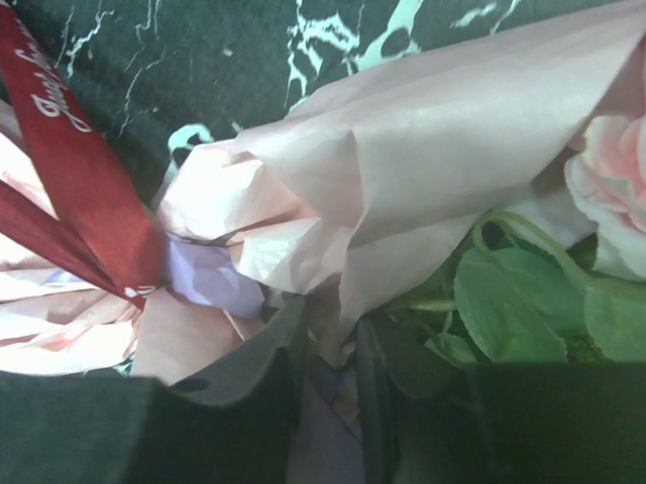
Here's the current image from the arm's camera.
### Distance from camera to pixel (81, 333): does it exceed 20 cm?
No

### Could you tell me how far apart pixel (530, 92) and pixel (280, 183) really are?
6.6 cm

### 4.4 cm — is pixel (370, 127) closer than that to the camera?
No

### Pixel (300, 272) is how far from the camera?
12.3 cm

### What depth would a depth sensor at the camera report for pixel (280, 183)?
12.3 cm

